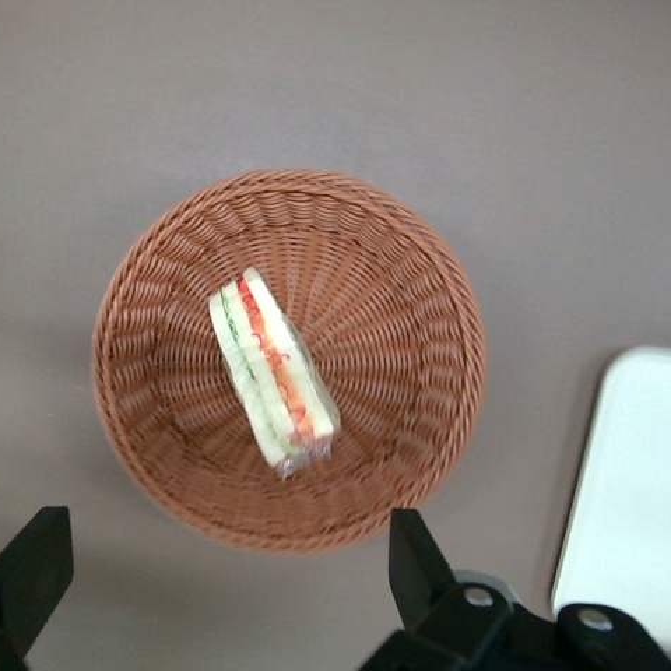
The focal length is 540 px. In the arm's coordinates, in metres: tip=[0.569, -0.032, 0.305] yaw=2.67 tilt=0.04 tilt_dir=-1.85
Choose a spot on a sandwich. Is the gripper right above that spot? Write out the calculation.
Sandwich: pixel (271, 372)
Where the gripper would land: (257, 383)
Error right in the image ≈ 0.010 m
Error up in the image ≈ 0.006 m
Image right, in the arm's axes = (cos(yaw), sin(yaw)) = (cos(2.67), sin(2.67)) = (-0.891, 0.454)
Image up, in the arm's axes = (-sin(yaw), cos(yaw)) = (-0.454, -0.891)
Move = error right × image right + error up × image up = 0.010 × (-0.891, 0.454) + 0.006 × (-0.454, -0.891) = (-0.012, -0.001) m
Target = tip + move = (0.569, -0.032) + (-0.012, -0.001) = (0.557, -0.033) m
Length of the move = √((-0.012)² + (-0.001)²) = 0.012 m
Lined up (within 0.02 m)? 0.012 < 0.02, so yes
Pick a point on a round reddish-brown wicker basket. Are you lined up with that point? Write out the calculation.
Round reddish-brown wicker basket: pixel (146, 378)
Where the gripper would land: (257, 383)
Error right in the image ≈ -0.093 m
Error up in the image ≈ -0.011 m
Image right, in the arm's axes = (cos(yaw), sin(yaw)) = (cos(2.67), sin(2.67)) = (-0.891, 0.454)
Image up, in the arm's axes = (-sin(yaw), cos(yaw)) = (-0.454, -0.891)
Move = error right × image right + error up × image up = -0.093 × (-0.891, 0.454) + (-0.011) × (-0.454, -0.891) = (0.088, -0.032) m
Target = tip + move = (0.569, -0.032) + (0.088, -0.032) = (0.657, -0.064) m
Length of the move = √(0.088² + (-0.032)²) = 0.094 m
Lined up (within 0.02 m)? 0.094 ≥ 0.02, so no
